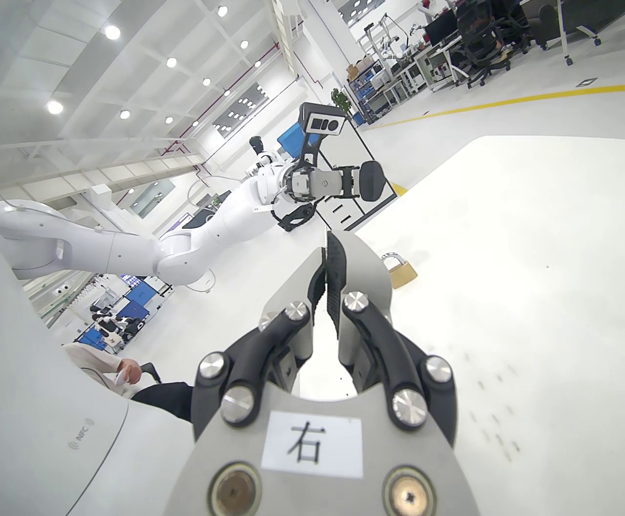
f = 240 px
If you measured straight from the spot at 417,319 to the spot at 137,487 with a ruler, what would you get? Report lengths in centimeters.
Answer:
Roughly 39.7 centimeters in a straight line.
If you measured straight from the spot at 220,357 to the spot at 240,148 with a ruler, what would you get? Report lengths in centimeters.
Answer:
Roughly 614.4 centimeters in a straight line.
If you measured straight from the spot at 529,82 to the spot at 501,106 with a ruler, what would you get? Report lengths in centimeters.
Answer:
Roughly 41.0 centimeters in a straight line.
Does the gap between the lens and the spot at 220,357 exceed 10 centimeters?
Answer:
No.
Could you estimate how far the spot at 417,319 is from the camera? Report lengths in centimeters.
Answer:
That's 30.5 centimeters.
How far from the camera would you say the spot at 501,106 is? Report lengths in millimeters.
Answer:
Maybe 2235 millimeters.
